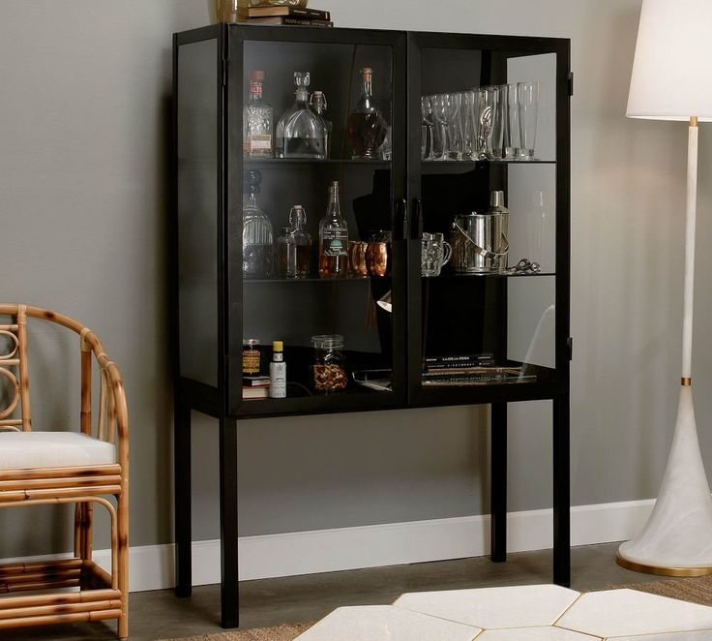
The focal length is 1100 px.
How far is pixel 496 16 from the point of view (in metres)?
3.44

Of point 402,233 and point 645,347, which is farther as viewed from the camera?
point 645,347

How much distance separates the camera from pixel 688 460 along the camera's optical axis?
3385 millimetres

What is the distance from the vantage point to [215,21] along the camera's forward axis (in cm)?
294

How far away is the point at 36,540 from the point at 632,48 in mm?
2400

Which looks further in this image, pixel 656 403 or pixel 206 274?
pixel 656 403

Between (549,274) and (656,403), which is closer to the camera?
(549,274)

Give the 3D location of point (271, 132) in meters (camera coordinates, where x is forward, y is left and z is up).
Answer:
(2.87, 0.22, 0.49)

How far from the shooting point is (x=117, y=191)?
304 centimetres

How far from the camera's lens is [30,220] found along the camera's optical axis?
2.96m

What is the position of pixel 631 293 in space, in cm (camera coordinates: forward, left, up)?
(366, -92, 9)

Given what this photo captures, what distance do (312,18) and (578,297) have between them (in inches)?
51.5

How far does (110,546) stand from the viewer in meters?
3.05

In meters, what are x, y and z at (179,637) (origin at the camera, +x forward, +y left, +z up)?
(2.77, 0.44, -0.80)

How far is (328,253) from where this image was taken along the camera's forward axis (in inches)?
116

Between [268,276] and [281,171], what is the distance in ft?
0.90

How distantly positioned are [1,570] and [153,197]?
1.08 metres

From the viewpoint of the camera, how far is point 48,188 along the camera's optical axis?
9.77 feet

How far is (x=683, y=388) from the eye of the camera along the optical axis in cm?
341

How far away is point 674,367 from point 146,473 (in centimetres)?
182

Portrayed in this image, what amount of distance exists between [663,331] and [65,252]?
198 centimetres
